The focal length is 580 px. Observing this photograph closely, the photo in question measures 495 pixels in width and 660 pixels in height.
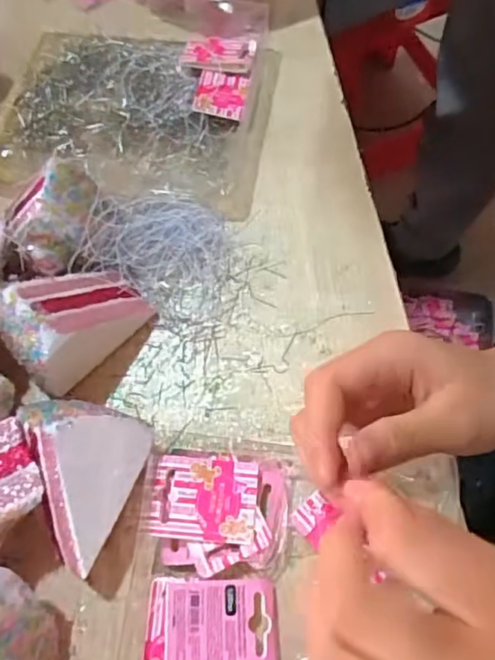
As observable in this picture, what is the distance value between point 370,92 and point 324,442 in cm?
124.4

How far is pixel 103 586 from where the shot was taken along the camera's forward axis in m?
0.328

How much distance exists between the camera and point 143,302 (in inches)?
15.21

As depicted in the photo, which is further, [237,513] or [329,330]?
[329,330]

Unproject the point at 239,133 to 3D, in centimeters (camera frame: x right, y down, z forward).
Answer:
(-0.6, -15.2, 44.5)

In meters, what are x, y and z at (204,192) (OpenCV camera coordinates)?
(-0.031, -0.101, 0.424)

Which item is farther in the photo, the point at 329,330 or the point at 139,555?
the point at 329,330

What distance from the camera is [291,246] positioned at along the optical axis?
41.0 centimetres

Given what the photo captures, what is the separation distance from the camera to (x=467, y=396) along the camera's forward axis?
0.251 meters

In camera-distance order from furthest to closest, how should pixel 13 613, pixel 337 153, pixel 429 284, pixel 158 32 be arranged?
pixel 429 284
pixel 158 32
pixel 337 153
pixel 13 613

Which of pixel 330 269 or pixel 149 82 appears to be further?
pixel 149 82

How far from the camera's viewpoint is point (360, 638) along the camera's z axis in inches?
6.77

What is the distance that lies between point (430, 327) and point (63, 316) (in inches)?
34.19

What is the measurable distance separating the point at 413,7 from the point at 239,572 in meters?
0.851

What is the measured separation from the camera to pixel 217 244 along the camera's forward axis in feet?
1.340

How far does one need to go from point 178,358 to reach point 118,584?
14.0 centimetres

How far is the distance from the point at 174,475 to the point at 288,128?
0.277 metres

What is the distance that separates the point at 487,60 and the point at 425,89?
61.1 cm

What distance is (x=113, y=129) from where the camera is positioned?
0.446 m

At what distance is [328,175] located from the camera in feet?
1.417

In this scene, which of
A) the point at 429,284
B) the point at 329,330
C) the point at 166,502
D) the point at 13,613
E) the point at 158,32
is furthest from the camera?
the point at 429,284

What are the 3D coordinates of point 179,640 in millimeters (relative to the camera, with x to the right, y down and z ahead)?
(-35, 162, 300)

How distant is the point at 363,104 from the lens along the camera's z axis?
133.7 centimetres
